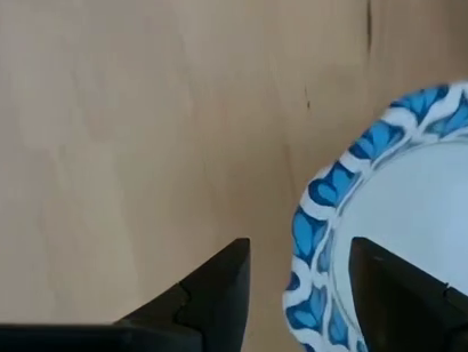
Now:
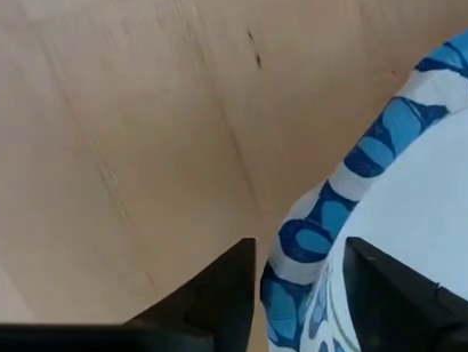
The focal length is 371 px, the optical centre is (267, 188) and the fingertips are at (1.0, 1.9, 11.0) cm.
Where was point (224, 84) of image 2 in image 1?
[287, 117]
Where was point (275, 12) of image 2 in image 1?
[322, 80]
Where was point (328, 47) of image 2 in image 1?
[350, 103]
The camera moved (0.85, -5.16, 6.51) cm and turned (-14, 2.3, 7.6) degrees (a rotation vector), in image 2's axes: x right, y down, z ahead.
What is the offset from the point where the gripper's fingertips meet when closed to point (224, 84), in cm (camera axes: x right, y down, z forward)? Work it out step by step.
In image 1: (287, 117)
Lens distortion: small
Corrected for the turn = (287, 117) rotated by (14, -2.3, -7.6) degrees = (256, 15)
Disparity in y = 15 - 84 = -69 px
Pixels from centre = 15 - 188 = -173 px
Depth = (focal length * move down - pixels from centre * move ahead) / disparity = (371 * (-5.16) - (-173) * 6.51) / (-69) = (-1914.36 - (-1126.23)) / (-69) = -788.13 / (-69) = 11.4 cm
Right of the camera = (x - centre x) * depth / focal length = (224 - 267) * 11.4 / 371 = -1.3 cm
Down from the camera = (y - centre y) * depth / focal length = (84 - 188) * 11.4 / 371 = -3.2 cm
Offset = (right, down, depth) - fingertips = (-1.3, -3.2, 11.4) - (1.0, 1.9, 11.0) = (-2.3, -5.1, 0.4) cm
Between the fingers? no
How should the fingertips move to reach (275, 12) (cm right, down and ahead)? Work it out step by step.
In image 1: (322, 80)
Lens distortion: small
Corrected for the turn = (322, 80) rotated by (14, -2.3, -7.6) degrees = (289, -33)
Disparity in y = -33 - 12 = -45 px
Pixels from centre = -33 - 188 = -221 px
Depth = (focal length * move down - pixels from centre * move ahead) / disparity = (371 * (-5.16) - (-221) * 6.51) / (-45) = (-1914.36 - (-1438.71)) / (-45) = -475.65 / (-45) = 10.6 cm
Right of the camera = (x - centre x) * depth / focal length = (275 - 267) * 10.6 / 371 = 0.2 cm
Down from the camera = (y - centre y) * depth / focal length = (12 - 188) * 10.6 / 371 = -5.0 cm
Offset = (right, down, depth) - fingertips = (0.2, -5.0, 10.6) - (1.0, 1.9, 11.0) = (-0.8, -6.9, -0.4) cm
Between the fingers? no
